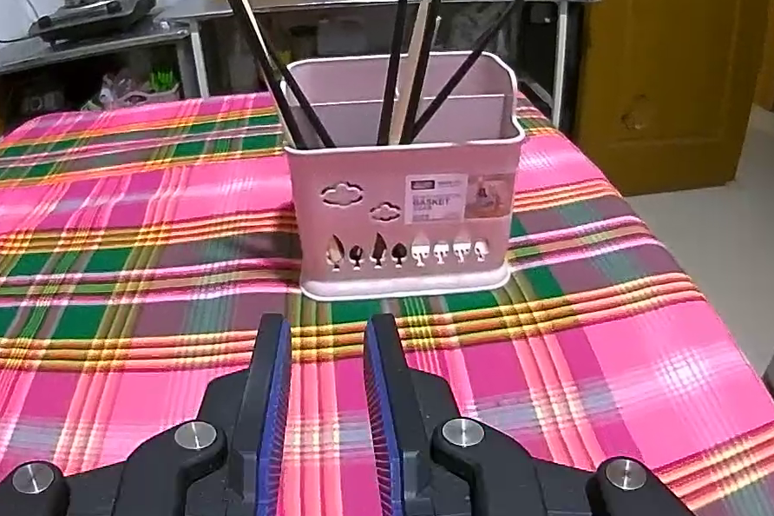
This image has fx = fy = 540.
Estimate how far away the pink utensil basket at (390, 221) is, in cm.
33.0
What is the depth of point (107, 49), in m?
1.28
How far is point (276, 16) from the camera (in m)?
1.60
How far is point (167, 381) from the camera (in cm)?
30.2
